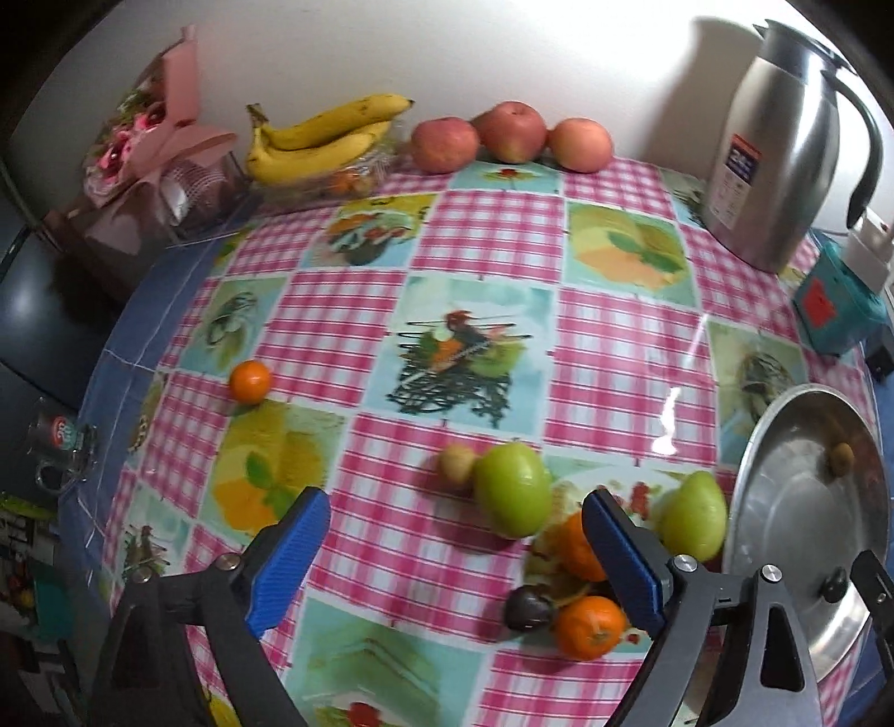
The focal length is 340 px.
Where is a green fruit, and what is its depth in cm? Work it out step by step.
Pixel: (510, 478)
Edge pixels: (481, 507), (548, 472)
Size in the image = sqrt((548 - 481)^2 + (507 - 472)^2) = 76 px
True size ≈ 3.8 cm
Depth = focal length * true size / size in the image = 340 * 3.8 / 76 = 17.0 cm
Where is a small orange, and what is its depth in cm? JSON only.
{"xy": [591, 624], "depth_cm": 12.8}
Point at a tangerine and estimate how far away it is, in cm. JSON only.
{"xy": [575, 553], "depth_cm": 14.8}
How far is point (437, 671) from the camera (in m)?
0.151
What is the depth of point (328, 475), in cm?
21.2
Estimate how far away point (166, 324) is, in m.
0.324
